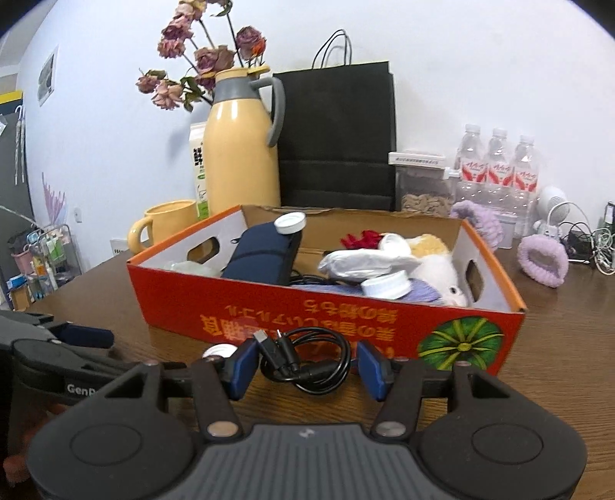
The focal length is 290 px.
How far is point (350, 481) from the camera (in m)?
0.04
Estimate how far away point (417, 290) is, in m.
0.21
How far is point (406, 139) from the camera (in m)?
0.55
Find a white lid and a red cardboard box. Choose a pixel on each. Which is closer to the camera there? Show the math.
White lid: pixel (291, 223), depth: about 27.3 cm
Red cardboard box: pixel (210, 309), depth: about 21.4 cm
Depths: 21.4 < 27.3
Closer: red cardboard box
